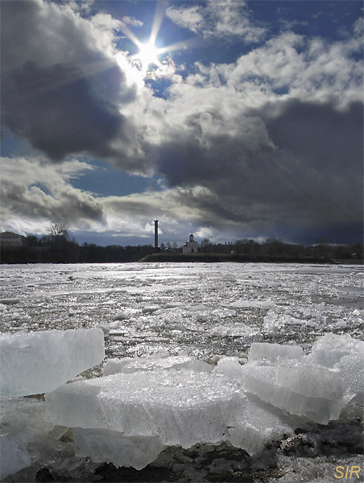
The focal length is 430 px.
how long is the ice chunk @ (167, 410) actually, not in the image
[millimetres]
1000 millimetres.

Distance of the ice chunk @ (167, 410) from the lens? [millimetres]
1715 millimetres.

